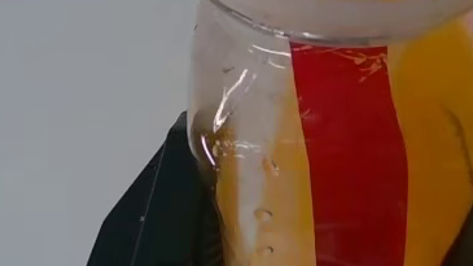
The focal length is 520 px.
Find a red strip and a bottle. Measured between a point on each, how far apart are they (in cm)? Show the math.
Red strip: pixel (355, 147), depth: about 6.0 cm
Bottle: pixel (344, 118), depth: about 6.2 cm
Difference in the image plane: about 0.3 cm
Depth difference = 6.2 - 6.0 = 0.2 cm
Distance = sqrt(difference in the image plane^2 + depth difference^2) = sqrt(0.3^2 + 0.2^2) = 0.4 cm
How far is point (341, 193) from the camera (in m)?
0.06
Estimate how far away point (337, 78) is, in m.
0.06
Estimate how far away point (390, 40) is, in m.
0.07
